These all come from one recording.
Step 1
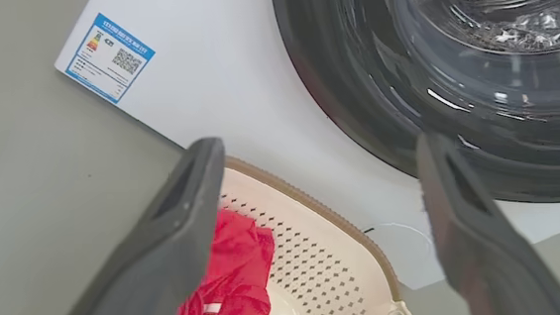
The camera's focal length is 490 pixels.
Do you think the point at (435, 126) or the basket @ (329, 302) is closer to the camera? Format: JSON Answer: {"value": "point at (435, 126)"}
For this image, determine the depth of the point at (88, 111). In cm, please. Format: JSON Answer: {"value_cm": 61.7}
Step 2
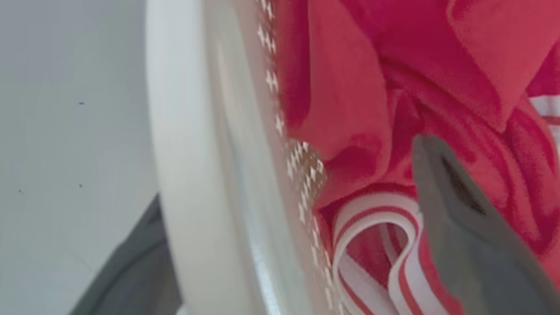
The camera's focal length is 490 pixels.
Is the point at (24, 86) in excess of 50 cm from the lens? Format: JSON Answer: {"value": false}
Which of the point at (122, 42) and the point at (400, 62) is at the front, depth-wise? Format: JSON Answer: {"value": "point at (400, 62)"}
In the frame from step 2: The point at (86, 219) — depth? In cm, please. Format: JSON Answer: {"value_cm": 24.4}
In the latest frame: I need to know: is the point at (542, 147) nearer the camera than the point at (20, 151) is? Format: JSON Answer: {"value": true}
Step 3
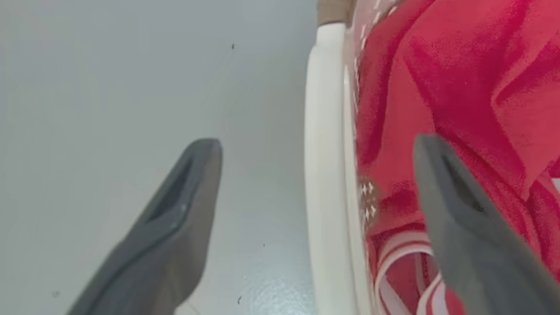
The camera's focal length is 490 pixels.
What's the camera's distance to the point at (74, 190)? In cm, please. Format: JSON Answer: {"value_cm": 29.0}
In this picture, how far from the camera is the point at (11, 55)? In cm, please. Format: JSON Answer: {"value_cm": 29.1}
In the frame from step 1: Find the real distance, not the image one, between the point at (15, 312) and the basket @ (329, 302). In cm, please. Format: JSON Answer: {"value_cm": 33.5}
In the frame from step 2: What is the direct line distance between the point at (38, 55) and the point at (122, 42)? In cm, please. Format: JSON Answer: {"value_cm": 3.9}
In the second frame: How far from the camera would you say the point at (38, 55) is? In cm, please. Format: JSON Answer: {"value_cm": 23.2}
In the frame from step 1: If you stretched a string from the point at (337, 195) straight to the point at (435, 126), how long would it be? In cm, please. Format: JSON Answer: {"value_cm": 20.0}
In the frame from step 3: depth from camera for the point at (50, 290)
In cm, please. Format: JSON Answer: {"value_cm": 29.5}
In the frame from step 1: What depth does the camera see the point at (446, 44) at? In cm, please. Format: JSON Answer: {"value_cm": 46.6}
